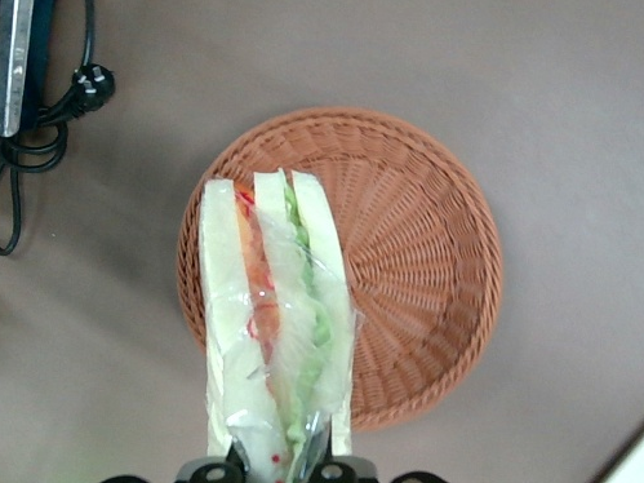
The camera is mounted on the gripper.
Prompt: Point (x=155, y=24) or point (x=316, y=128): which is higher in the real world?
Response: point (x=316, y=128)

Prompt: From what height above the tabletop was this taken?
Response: about 0.485 metres

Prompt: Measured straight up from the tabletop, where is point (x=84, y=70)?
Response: about 0.022 metres

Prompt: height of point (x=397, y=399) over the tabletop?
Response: about 0.044 metres

